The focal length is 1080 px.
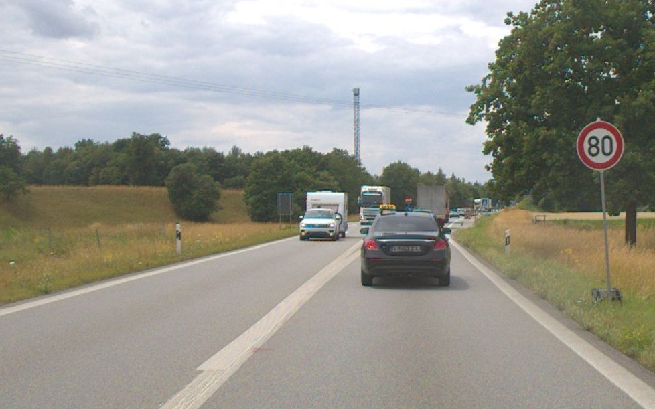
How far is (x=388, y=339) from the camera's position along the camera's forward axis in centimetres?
1276

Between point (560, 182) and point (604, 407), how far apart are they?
97.3 feet

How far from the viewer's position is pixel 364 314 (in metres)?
15.9

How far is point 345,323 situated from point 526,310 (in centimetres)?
343

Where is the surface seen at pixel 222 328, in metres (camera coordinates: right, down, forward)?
(-1.34, 1.52, 14.04)

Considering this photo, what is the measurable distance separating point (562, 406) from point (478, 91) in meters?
32.3

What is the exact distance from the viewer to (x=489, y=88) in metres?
41.1

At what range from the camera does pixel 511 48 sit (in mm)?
40965

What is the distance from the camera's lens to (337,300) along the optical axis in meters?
18.5

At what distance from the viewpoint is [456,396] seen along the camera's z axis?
347 inches

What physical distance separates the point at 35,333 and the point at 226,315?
301 centimetres

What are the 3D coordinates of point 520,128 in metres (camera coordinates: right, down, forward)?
(6.86, -2.60, 38.14)

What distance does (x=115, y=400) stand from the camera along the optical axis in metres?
8.74

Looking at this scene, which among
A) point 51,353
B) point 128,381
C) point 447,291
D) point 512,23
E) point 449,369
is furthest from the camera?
point 512,23

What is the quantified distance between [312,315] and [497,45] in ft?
89.0

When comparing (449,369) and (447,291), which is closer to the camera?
(449,369)

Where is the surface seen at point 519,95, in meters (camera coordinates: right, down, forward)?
(7.04, -3.82, 39.31)

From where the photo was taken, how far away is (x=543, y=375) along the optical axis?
10020mm

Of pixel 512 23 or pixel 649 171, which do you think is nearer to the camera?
pixel 649 171

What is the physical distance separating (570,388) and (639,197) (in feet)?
102

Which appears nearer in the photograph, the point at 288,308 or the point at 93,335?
the point at 93,335

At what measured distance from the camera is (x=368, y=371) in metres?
10.2

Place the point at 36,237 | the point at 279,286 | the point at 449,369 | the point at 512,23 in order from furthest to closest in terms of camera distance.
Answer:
the point at 36,237 > the point at 512,23 > the point at 279,286 > the point at 449,369
